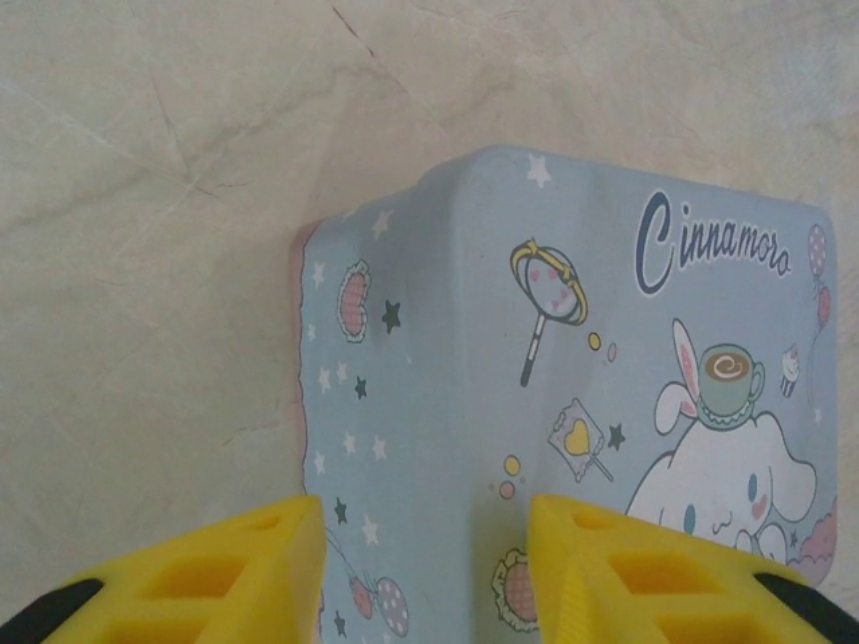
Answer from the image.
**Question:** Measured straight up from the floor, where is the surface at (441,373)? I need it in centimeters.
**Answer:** 7 cm.

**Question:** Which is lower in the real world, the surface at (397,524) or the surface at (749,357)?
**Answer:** The surface at (397,524).

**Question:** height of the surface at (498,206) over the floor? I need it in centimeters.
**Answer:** 7 cm.

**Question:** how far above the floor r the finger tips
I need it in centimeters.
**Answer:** 6 cm.

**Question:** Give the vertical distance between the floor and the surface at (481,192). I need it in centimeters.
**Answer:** 7 cm.

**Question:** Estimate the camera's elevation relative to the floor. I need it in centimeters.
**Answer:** 14 cm.

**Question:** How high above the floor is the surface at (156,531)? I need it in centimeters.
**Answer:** 0 cm.

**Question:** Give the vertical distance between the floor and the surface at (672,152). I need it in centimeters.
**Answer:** 0 cm.

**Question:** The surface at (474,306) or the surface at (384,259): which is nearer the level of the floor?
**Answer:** The surface at (384,259).

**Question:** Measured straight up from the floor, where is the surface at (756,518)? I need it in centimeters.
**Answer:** 8 cm.

